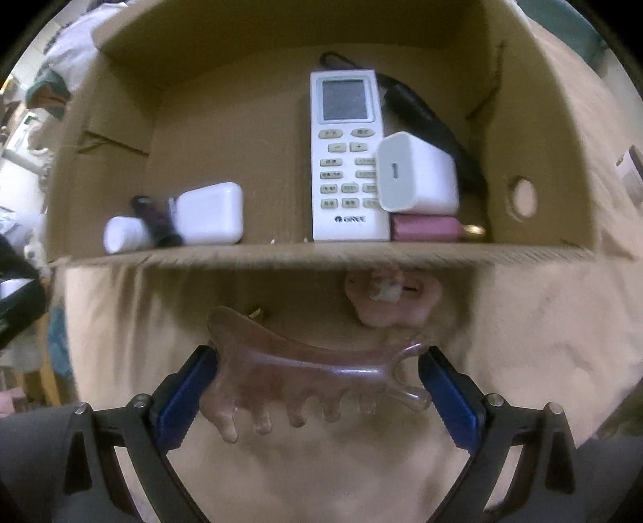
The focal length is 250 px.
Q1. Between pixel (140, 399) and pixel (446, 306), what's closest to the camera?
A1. Pixel (140, 399)

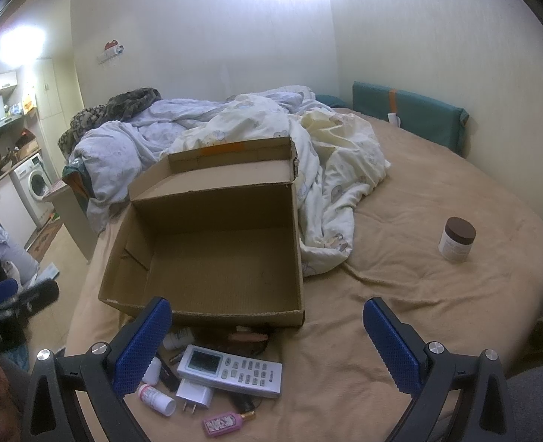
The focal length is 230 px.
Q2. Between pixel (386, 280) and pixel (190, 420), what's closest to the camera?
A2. Pixel (190, 420)

